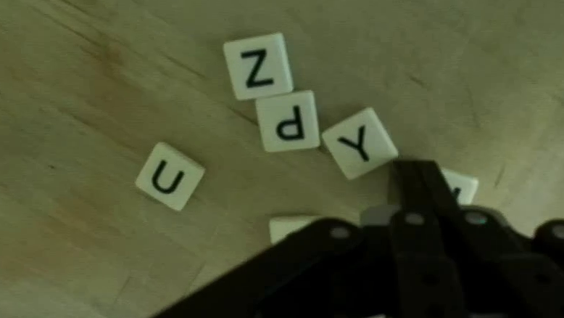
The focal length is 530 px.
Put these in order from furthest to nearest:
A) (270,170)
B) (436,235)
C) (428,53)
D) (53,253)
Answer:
(53,253)
(270,170)
(428,53)
(436,235)

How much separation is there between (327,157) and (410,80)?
1.46 inches

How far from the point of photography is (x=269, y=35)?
161mm

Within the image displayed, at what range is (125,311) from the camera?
0.214m

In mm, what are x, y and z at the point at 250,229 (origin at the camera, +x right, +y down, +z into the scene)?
(-11, 25, 191)

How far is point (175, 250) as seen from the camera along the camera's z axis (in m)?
0.199

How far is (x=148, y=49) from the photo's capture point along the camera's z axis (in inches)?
6.80

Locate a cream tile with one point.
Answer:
(462,185)

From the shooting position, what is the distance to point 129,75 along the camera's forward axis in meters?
0.177

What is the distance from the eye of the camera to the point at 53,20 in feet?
0.573

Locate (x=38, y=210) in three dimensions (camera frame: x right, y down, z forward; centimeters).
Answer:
(-8.9, 1.9, 20.3)

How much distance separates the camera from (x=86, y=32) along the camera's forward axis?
0.174m

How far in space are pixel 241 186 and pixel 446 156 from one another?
7.0cm

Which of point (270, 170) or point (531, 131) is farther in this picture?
point (270, 170)

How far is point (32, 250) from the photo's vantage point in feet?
0.689

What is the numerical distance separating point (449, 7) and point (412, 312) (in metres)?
0.099

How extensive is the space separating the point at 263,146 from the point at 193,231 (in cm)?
4.5

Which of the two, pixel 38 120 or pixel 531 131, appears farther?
pixel 38 120
